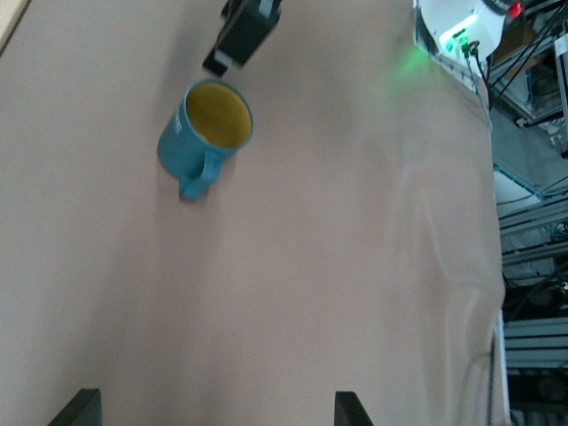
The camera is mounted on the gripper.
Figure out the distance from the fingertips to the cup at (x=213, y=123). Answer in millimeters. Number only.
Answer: 355
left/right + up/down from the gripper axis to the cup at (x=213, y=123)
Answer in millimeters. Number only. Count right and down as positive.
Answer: [-26, -181]
